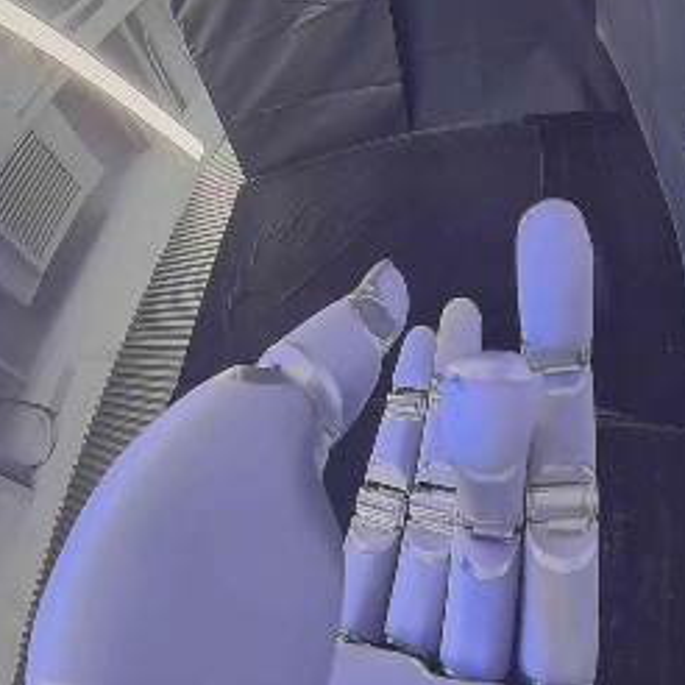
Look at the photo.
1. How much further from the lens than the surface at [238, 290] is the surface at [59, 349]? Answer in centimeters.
I'd say 30.9 centimeters.
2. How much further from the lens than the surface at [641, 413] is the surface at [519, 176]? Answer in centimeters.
I'd say 31.8 centimeters.
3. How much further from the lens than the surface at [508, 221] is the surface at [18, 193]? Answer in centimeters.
I'd say 40.2 centimeters.
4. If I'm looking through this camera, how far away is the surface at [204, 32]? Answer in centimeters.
103.3 centimeters.
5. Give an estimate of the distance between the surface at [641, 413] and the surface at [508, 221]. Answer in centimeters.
That's roughly 46.7 centimeters.
